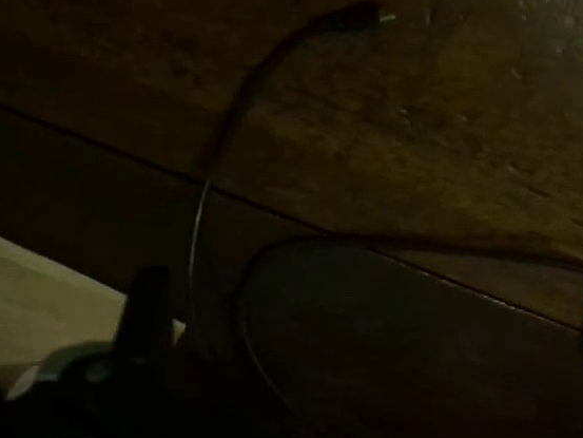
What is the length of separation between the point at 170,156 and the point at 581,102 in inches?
7.80

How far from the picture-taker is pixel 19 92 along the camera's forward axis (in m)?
0.36

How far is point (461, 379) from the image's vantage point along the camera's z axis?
0.46m

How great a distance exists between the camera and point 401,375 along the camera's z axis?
45.4 cm

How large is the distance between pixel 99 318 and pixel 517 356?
0.773 ft

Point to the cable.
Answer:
(251, 86)

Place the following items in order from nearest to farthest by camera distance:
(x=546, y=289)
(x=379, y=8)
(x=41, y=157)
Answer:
(x=379, y=8) → (x=41, y=157) → (x=546, y=289)

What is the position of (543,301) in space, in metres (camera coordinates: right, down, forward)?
(0.135, 0.044, 0.429)

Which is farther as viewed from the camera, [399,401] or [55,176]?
[399,401]

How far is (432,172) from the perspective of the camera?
0.39 m

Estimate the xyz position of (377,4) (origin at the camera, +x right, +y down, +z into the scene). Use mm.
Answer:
(38, -96, 346)

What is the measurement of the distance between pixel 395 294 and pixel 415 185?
0.220 feet

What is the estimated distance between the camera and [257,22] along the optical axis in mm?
349

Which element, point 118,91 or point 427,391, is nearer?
point 118,91

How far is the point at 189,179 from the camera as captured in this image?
0.39 metres

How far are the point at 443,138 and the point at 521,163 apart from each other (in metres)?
0.04

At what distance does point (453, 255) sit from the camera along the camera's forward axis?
0.41m

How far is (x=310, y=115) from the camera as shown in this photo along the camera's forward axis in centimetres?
37.2
